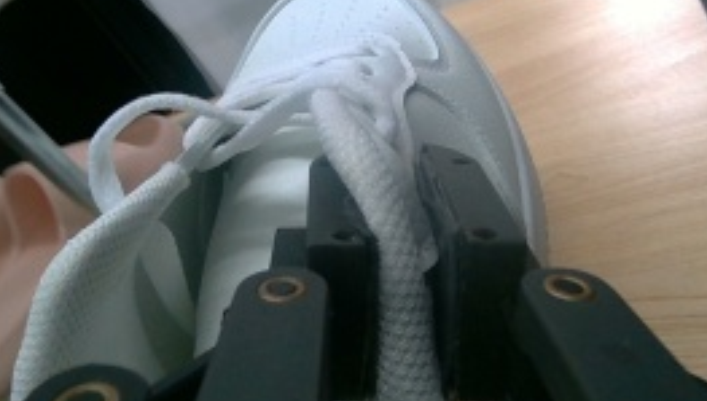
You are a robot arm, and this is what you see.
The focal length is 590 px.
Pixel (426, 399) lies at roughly nine centimetres from the camera.
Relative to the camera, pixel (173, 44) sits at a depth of one hundred eighty-six centimetres.
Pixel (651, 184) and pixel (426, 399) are nineteen centimetres apart.
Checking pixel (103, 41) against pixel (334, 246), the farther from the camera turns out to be pixel (103, 41).
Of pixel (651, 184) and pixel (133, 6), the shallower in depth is pixel (651, 184).
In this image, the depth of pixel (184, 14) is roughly one hundred eighty-five centimetres.
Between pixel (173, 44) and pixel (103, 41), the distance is twenty-nine centimetres.
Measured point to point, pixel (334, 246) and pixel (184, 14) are one hundred ninety-five centimetres apart.
